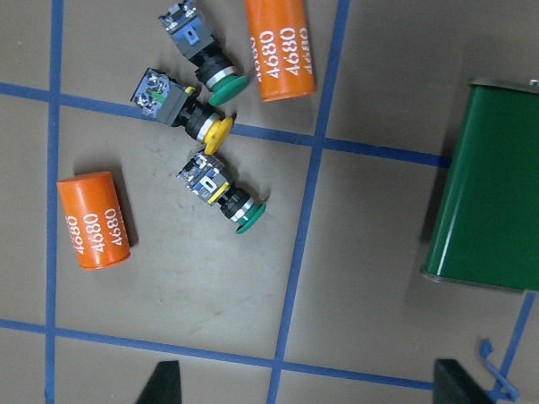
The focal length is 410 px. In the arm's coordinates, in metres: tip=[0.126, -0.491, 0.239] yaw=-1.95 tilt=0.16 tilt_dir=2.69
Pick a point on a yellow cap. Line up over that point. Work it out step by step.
Yellow cap: pixel (217, 133)
Where the gripper would land: (292, 209)
Error right in the picture: about -0.063 m
Error up in the picture: about 0.074 m
Picture right, in the arm's axes = (cos(yaw), sin(yaw)) = (cos(-1.95), sin(-1.95)) = (-0.370, -0.929)
Picture up, in the arm's axes = (-sin(yaw), cos(yaw)) = (0.929, -0.370)
Move = error right * picture right + error up * picture up = -0.063 * (-0.370, -0.929) + 0.074 * (0.929, -0.370) = (0.092, 0.031) m
New position = tip + move = (0.126, -0.491) + (0.092, 0.031) = (0.218, -0.460) m
Length of the move = sqrt(0.092^2 + 0.031^2) = 0.097 m
Lined up before moving (within 0.02 m)? 0.097 >= 0.02, so no
